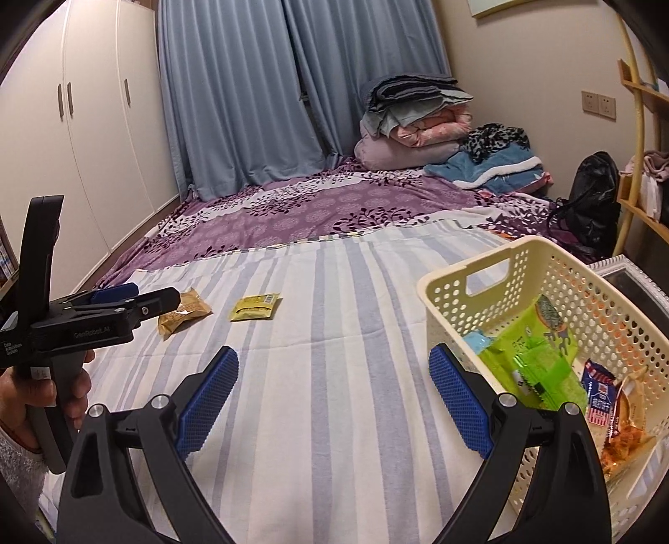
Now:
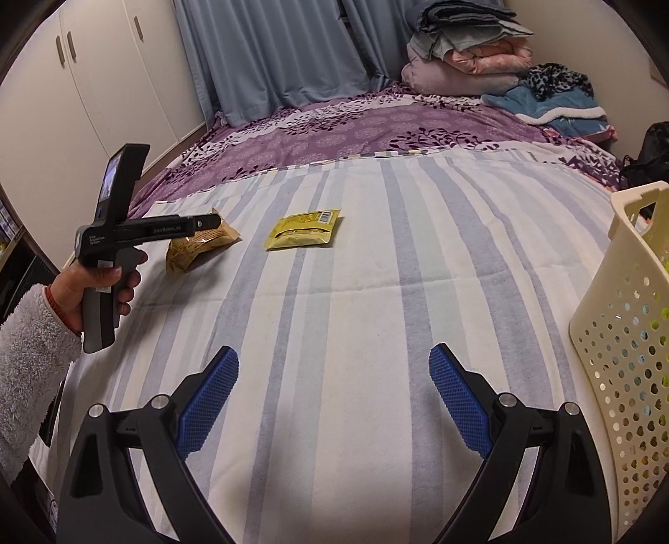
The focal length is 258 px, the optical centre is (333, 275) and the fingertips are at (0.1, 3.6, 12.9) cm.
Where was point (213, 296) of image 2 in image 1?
[195, 350]
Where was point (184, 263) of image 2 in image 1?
[172, 327]
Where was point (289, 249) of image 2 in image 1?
[245, 321]
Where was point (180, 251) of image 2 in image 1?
[169, 318]
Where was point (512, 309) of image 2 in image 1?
[381, 353]
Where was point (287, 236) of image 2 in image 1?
[243, 312]
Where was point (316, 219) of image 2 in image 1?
[263, 300]
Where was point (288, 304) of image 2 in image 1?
[243, 356]
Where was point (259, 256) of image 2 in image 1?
[225, 325]
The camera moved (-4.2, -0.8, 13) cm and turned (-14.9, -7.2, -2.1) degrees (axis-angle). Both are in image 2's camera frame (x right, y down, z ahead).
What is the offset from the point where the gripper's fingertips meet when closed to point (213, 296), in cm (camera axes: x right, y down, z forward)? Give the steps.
Same point in image 1: (195, 350)
Lens distortion: too large to triangulate
Estimated depth ~ 24.4 cm
Right of the camera ~ -12.3 cm
Down from the camera ~ 2.1 cm
Offset = (right, down, depth) - fingertips = (-12.3, 2.1, 24.4) - (0.1, 3.6, 12.9) = (-12.4, -1.5, 11.5) cm
Would the fingertips close on that exact spot? no
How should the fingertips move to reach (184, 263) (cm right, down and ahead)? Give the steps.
Same point in image 1: (172, 327)
Lens distortion: too large to triangulate
Estimated depth ~ 28.2 cm
Right of the camera ~ -18.6 cm
Down from the camera ~ -1.6 cm
Offset = (right, down, depth) - fingertips = (-18.6, -1.6, 28.2) - (0.1, 3.6, 12.9) = (-18.7, -5.2, 15.3) cm
Would the fingertips close on that exact spot? no
